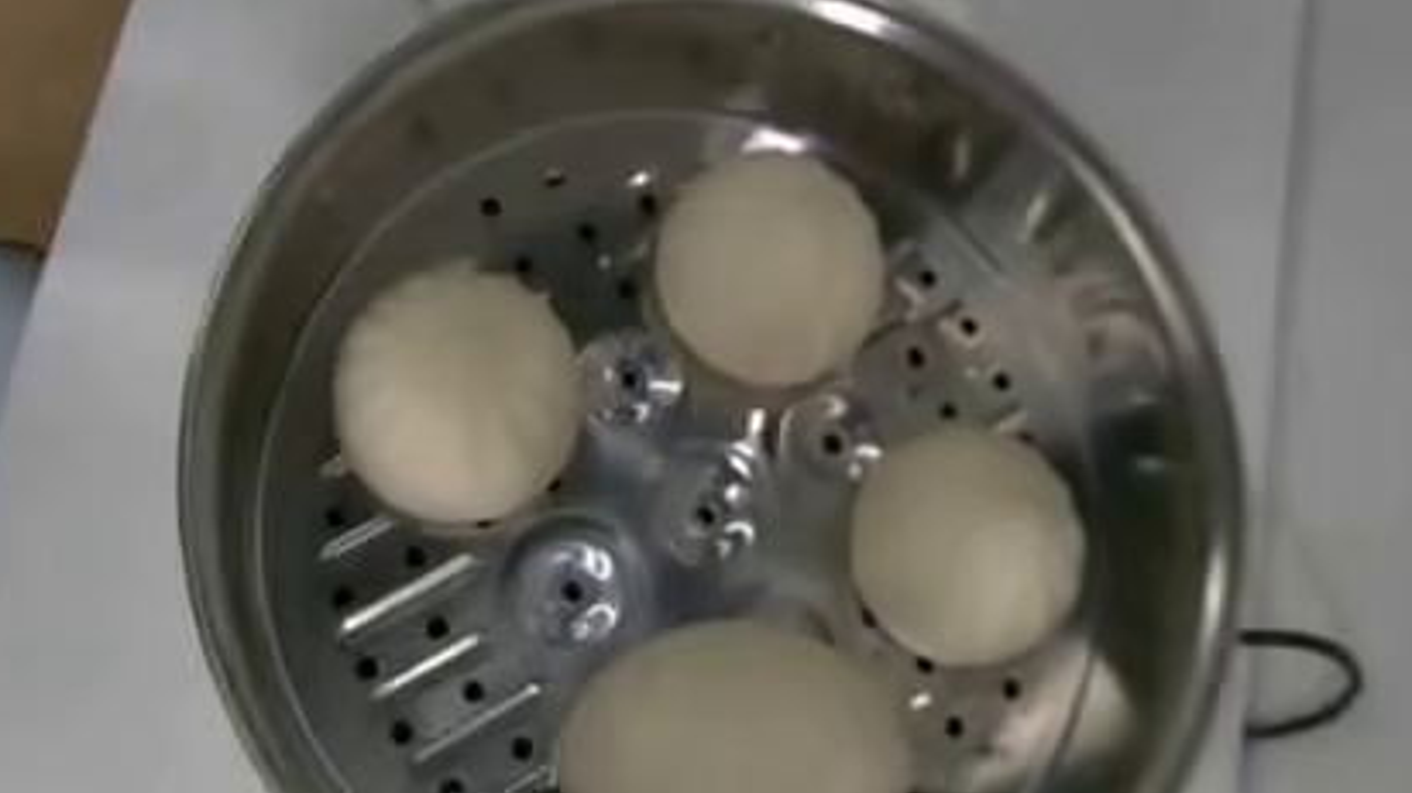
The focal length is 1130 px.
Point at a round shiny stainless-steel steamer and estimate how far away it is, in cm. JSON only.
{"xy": [407, 640], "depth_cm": 34.9}
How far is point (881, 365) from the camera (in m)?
0.387
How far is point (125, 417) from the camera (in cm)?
48.9
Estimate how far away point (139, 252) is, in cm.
50.5
